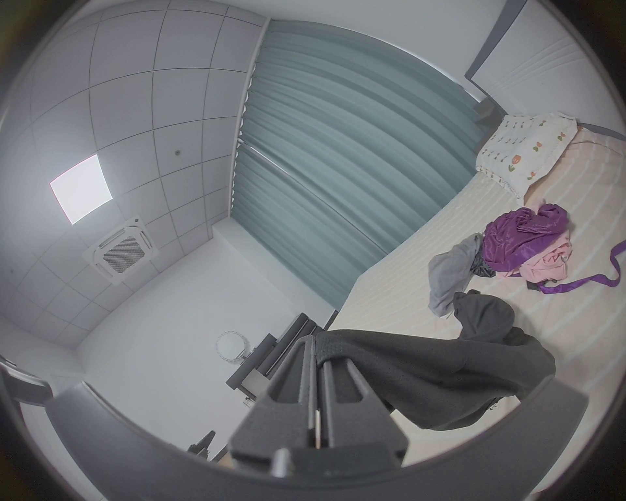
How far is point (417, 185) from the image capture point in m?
1.307

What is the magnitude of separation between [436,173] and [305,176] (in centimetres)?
135.9

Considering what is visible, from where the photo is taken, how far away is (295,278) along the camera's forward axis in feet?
10.124

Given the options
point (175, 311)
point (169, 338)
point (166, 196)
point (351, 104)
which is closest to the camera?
point (351, 104)

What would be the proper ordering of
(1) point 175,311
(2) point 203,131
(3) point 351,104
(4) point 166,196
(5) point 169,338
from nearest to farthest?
(3) point 351,104 → (2) point 203,131 → (4) point 166,196 → (5) point 169,338 → (1) point 175,311

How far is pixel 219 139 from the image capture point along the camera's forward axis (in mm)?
1852

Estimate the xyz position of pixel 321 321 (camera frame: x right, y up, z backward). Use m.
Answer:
(0.155, -1.244, -2.867)

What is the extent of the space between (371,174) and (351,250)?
955mm

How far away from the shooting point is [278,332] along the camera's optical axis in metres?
2.776

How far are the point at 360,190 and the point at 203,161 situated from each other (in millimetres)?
2092

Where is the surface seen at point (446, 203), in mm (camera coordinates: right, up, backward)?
(1192, 425, -1230)

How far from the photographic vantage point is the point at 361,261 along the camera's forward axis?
6.979 ft

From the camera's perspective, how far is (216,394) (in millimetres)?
1918

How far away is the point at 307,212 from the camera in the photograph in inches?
85.34

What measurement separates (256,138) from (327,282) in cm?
237.3

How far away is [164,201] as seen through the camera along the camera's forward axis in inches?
69.62

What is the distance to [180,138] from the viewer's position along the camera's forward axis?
4.550 ft

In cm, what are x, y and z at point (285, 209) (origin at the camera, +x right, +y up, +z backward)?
(-39.1, 58.7, -235.3)

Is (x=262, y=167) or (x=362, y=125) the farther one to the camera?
(x=262, y=167)

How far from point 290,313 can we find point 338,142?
2.779 m

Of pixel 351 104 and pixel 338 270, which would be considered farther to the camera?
pixel 338 270

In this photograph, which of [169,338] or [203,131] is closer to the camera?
[203,131]

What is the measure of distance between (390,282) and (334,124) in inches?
58.67
